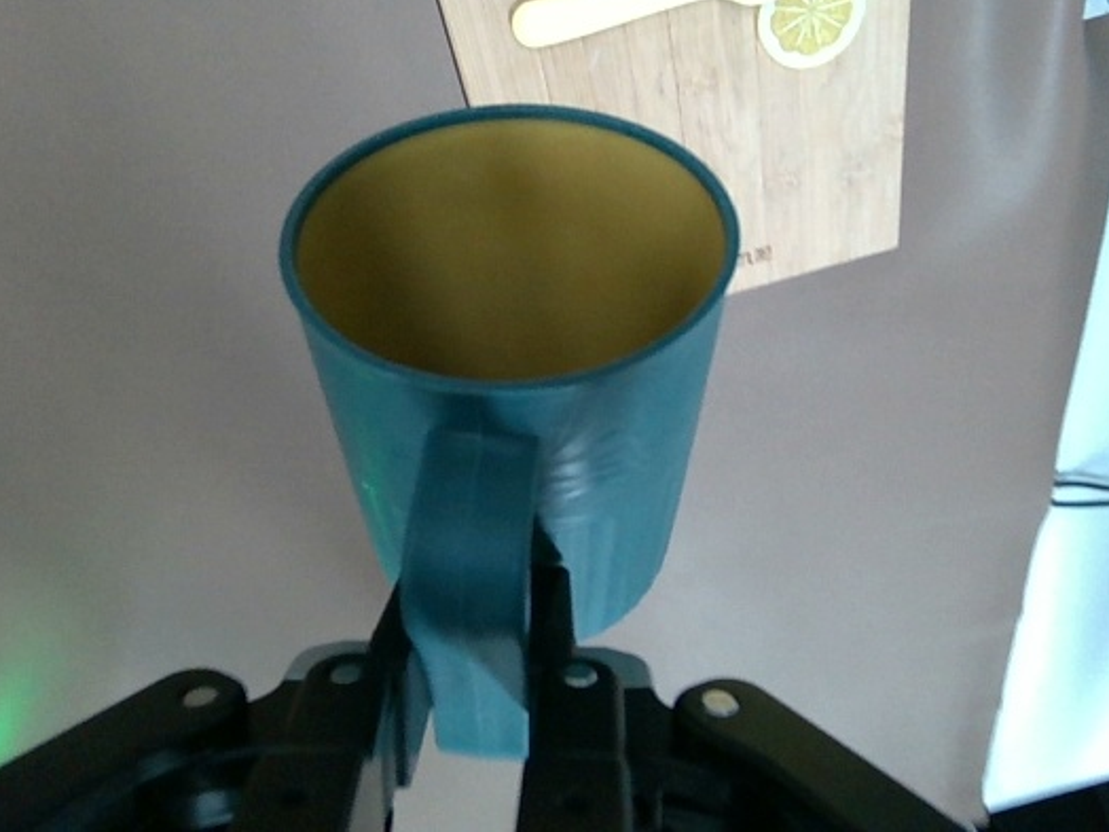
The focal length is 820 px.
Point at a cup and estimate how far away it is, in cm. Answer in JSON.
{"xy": [508, 272], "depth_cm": 21.0}
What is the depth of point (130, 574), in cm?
60.8
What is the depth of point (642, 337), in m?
0.202
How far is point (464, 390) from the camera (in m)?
0.128
